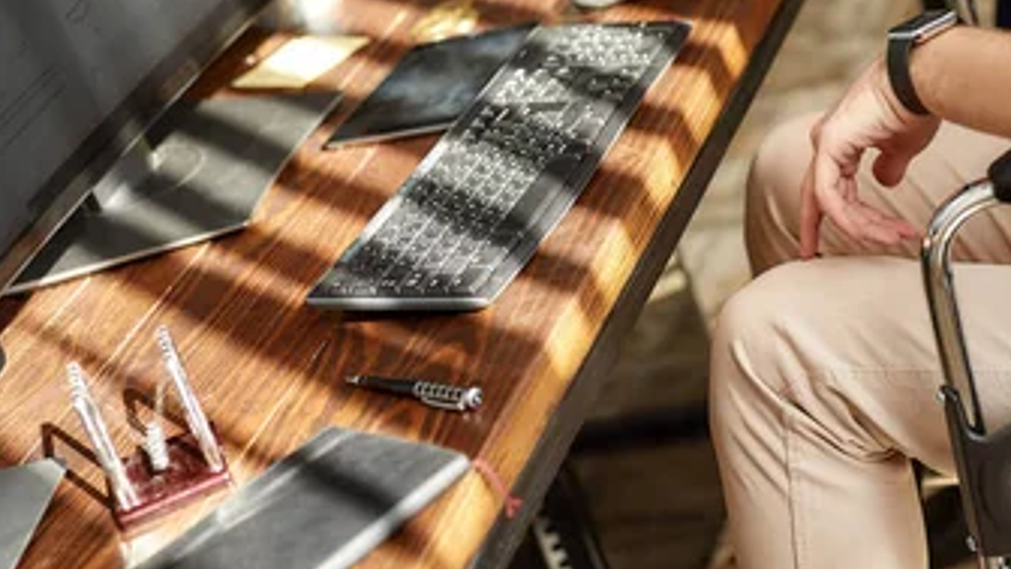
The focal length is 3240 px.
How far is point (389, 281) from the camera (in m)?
2.13
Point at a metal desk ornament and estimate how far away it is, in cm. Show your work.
Position in the image: (157, 453)
Edges: (154, 332), (170, 513)
Size in pixels = √((170 - 154)² + (513 - 332)²) = 182 px
True size ≈ 11.1 cm
Distance = focal length × true size / size in pixels = 3240 × 11.1 / 182 = 197.6 cm
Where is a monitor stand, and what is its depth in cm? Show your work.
Position in the image: (197, 161)
Edges: (10, 290), (341, 1)
Size in pixels = √((341 - 10)² + (290 - 1)²) = 439 px
True size ≈ 32.5 cm
Distance = focal length × true size / size in pixels = 3240 × 32.5 / 439 = 239.9 cm
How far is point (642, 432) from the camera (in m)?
3.07
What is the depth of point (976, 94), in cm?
207.2
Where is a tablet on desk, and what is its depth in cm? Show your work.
Position in the image: (431, 88)
Edges: (326, 146), (534, 25)
Size in pixels = √((534 - 326)² + (146 - 25)²) = 241 px
True size ≈ 18.0 cm
Distance = focal length × true size / size in pixels = 3240 × 18.0 / 241 = 242.0 cm
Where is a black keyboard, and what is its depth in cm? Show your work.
Position in the image: (503, 173)
Edges: (323, 308), (678, 22)
Size in pixels = √((678 - 323)² + (308 - 22)²) = 456 px
True size ≈ 31.4 cm
Distance = focal length × true size / size in pixels = 3240 × 31.4 / 456 = 223.1 cm
